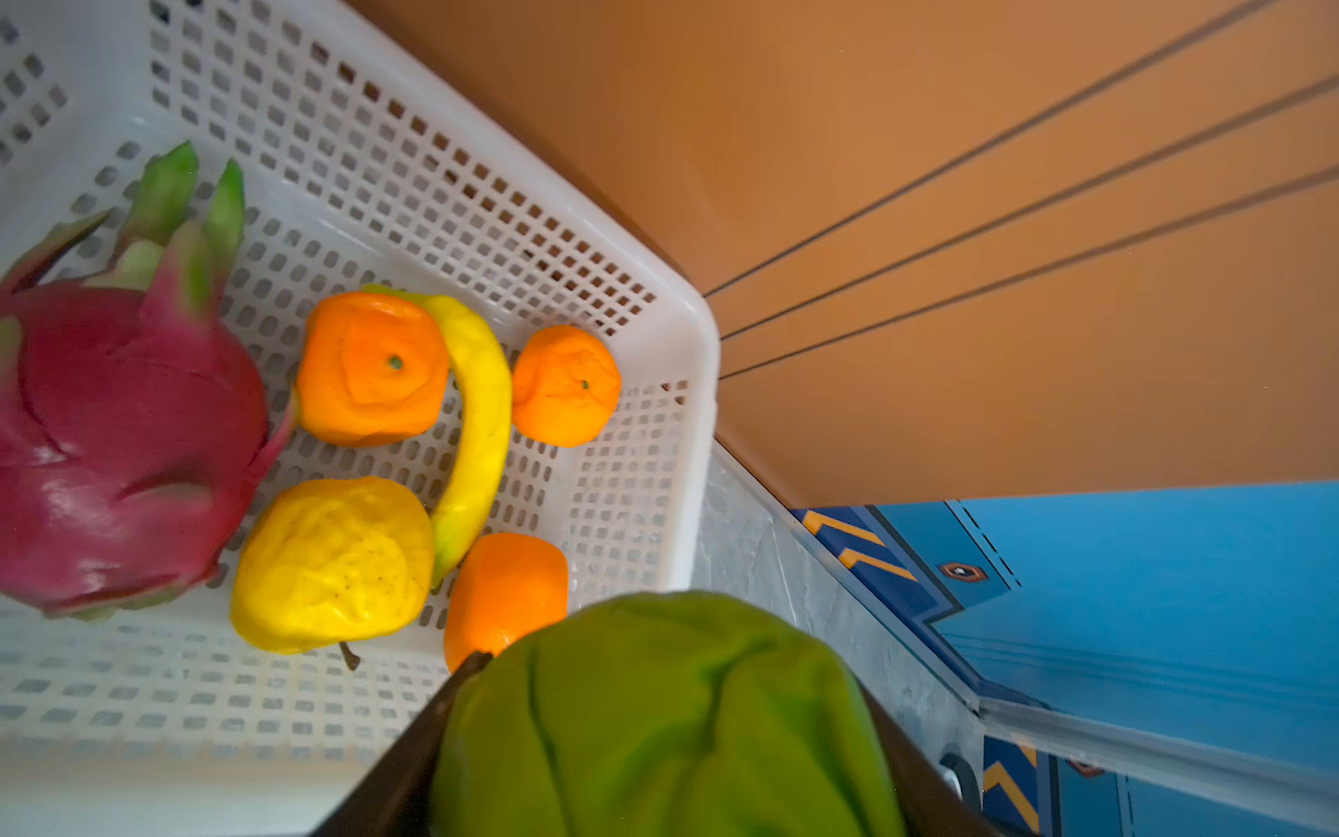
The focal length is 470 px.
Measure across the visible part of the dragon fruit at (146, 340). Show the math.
True size ≈ 17.9 cm
Opposite edges: (146, 168), (146, 605)
Size in pixels = 605 − 168 = 437 px
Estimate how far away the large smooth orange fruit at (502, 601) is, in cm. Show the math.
True size ≈ 5.9 cm
Opposite edges: (450, 601), (567, 601)
Size in pixels = 567 − 450 = 117 px
Depth = focal length × true size / size in pixels = 470 × 5.9 / 117 = 23.7 cm
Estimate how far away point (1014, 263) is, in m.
0.242
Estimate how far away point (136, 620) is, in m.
0.190
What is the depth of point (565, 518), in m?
0.321
